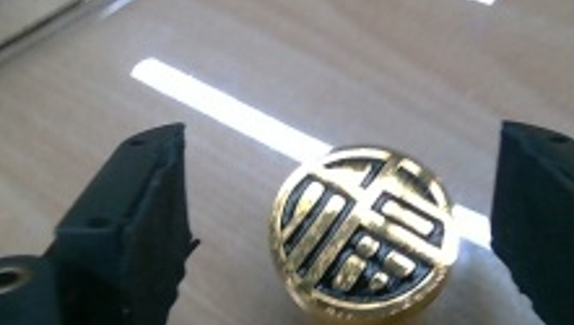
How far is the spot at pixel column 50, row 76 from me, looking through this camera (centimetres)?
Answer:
roughly 16.6 centimetres
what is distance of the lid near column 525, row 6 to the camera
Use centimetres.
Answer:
roughly 15.5 centimetres
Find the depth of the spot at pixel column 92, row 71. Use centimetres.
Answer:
roughly 16.5 centimetres
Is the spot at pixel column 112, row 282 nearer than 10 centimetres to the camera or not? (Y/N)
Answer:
Y
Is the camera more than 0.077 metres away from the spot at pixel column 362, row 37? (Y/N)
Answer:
Y
